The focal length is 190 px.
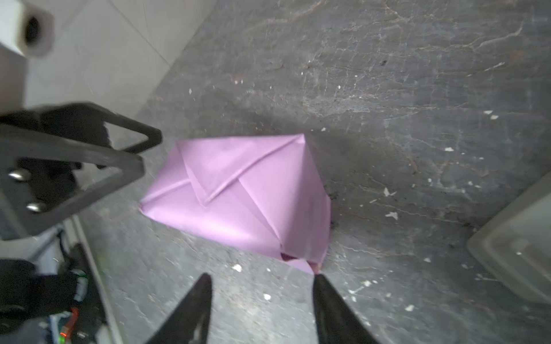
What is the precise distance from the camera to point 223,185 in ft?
0.462

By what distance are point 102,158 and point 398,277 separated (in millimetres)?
274

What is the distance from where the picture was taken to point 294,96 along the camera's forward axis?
320 mm

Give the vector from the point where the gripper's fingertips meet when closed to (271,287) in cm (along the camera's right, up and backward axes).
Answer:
(1.0, -8.1, -14.0)

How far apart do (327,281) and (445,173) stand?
0.679ft

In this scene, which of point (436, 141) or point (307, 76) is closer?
point (436, 141)

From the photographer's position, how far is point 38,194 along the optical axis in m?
0.126

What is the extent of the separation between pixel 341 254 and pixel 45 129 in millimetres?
295

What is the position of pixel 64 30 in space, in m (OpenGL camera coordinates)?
(-0.440, 0.295, -0.426)

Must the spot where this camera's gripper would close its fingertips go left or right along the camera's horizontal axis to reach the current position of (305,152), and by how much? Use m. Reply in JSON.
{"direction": "right", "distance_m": 0.031}

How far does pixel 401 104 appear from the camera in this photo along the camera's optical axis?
0.244m

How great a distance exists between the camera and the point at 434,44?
25.3cm

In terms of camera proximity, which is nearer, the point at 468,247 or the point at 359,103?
the point at 468,247

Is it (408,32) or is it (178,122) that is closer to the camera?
(408,32)

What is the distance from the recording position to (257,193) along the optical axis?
0.428 feet

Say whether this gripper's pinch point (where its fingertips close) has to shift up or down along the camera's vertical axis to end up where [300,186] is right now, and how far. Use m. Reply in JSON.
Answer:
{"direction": "up", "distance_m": 0.041}

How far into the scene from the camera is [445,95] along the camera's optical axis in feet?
0.748

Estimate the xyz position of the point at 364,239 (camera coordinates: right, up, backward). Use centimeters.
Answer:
(11.0, -7.0, -21.2)

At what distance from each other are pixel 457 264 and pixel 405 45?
263 millimetres

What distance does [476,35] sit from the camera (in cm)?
23.5

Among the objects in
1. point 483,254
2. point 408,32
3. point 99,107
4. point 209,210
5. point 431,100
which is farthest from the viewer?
point 408,32

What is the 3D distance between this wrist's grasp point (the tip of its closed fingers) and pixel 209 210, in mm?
64

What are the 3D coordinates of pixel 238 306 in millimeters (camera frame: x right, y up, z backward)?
(-32, -159, -243)

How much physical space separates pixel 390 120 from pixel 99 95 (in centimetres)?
66.8

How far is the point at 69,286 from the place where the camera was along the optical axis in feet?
1.121

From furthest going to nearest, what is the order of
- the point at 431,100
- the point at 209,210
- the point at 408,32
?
the point at 408,32
the point at 431,100
the point at 209,210

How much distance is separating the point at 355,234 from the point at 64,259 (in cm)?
56.9
